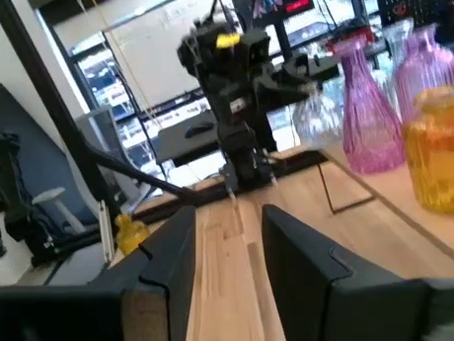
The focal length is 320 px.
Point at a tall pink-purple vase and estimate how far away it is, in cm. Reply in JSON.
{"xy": [372, 127], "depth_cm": 35.6}
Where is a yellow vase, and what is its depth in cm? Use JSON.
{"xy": [451, 132], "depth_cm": 23.9}
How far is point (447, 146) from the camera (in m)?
0.244
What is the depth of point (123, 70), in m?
3.515
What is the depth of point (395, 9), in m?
1.970
